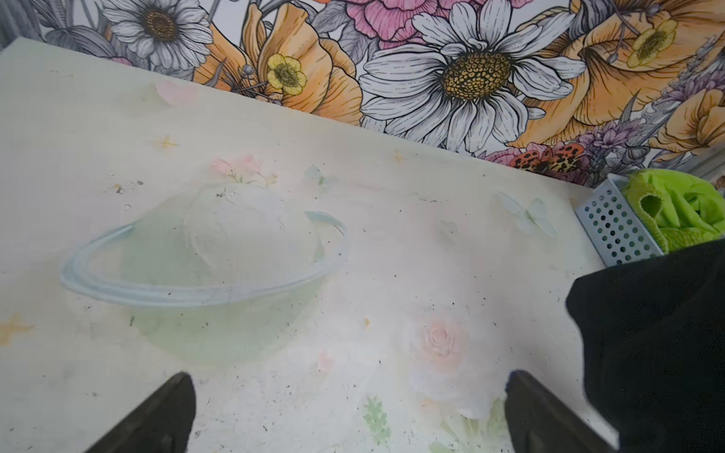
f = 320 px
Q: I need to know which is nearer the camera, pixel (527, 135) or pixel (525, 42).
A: pixel (525, 42)
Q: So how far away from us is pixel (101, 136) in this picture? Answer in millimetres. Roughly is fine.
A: 350
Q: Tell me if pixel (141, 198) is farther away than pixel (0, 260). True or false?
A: True
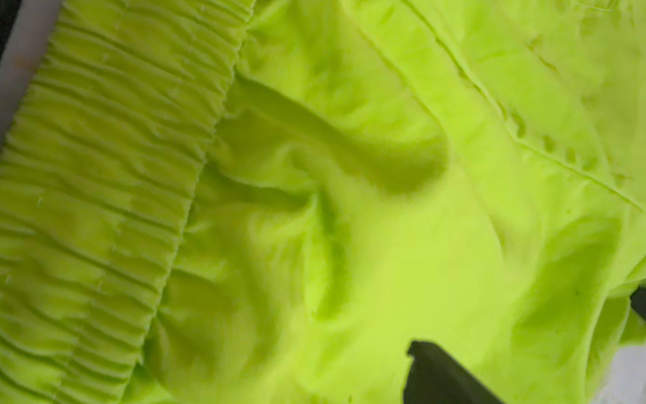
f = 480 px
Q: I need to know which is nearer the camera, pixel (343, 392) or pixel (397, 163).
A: pixel (397, 163)
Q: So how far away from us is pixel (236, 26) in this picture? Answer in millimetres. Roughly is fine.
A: 114
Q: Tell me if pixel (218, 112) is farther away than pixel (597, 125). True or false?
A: False
